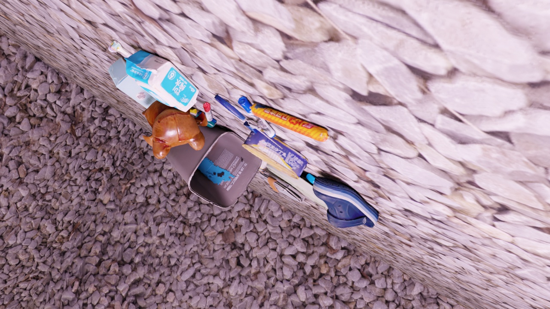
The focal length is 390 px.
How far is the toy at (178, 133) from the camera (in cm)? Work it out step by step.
Edge pixels: (143, 137), (204, 137)
Real size across the line of sight ≈ 13.7 cm
Apparent size = 204 - 143 = 61 px
Distance from the camera = focal length × real size / apparent size = 390 × 13.7 / 61 = 87.6 cm
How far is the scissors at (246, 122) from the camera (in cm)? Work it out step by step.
Edge pixels: (214, 97), (272, 139)
Real size across the line of sight ≈ 13.9 cm
Apparent size = √((272 - 214)² + (139 - 97)²) = 72 px
Distance from the camera = focal length × real size / apparent size = 390 × 13.9 / 72 = 75.3 cm
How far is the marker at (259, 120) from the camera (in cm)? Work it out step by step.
Edge pixels: (239, 97), (274, 137)
Real size across the line of sight ≈ 9.8 cm
Apparent size = √((274 - 239)² + (137 - 97)²) = 53 px
Distance from the camera = focal length × real size / apparent size = 390 × 9.8 / 53 = 72.1 cm
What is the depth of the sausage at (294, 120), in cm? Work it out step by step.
Edge pixels: (250, 106), (328, 137)
Real size across the line of sight ≈ 13.4 cm
Apparent size = √((328 - 250)² + (137 - 106)²) = 84 px
Distance from the camera = focal length × real size / apparent size = 390 × 13.4 / 84 = 62.2 cm
